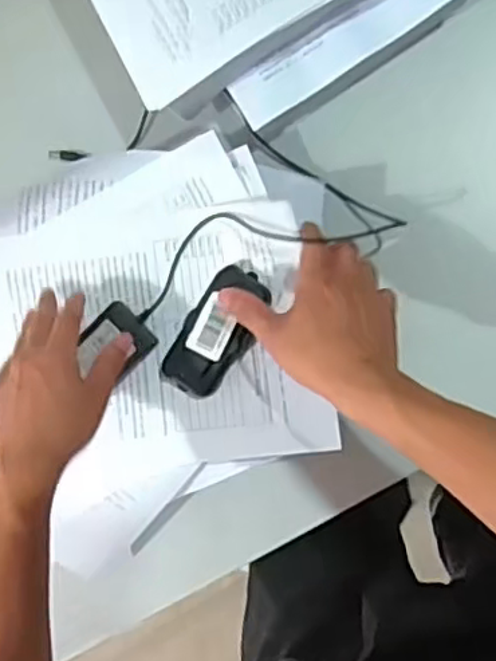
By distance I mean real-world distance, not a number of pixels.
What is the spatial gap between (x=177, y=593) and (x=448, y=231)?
0.409 m

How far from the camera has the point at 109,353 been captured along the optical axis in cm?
57.9

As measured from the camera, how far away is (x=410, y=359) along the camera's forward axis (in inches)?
27.13

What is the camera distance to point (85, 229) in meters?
0.647

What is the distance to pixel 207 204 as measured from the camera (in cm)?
63.5

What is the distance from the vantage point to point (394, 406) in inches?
19.22

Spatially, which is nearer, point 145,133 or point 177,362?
point 177,362

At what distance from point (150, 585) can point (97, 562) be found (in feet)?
0.179

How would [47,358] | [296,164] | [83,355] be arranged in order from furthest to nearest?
[296,164] > [83,355] > [47,358]

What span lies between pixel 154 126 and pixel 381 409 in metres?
0.349

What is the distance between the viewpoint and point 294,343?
539 mm

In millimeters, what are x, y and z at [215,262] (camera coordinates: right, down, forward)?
(-27, -57, 637)

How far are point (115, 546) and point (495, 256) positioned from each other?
1.386 ft

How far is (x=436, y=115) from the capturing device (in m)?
0.673

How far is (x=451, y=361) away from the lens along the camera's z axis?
27.05 inches

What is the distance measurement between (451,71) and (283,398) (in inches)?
12.58

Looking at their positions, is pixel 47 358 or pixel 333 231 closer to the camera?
pixel 47 358

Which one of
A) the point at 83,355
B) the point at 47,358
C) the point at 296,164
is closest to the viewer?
the point at 47,358

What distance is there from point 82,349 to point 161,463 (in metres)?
0.116

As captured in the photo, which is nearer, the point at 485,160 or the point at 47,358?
the point at 47,358

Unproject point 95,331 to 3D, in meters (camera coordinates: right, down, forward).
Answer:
(-0.122, 0.001, 0.619)

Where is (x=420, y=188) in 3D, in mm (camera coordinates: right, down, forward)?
(150, -124, 675)

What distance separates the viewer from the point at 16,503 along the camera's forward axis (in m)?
0.488
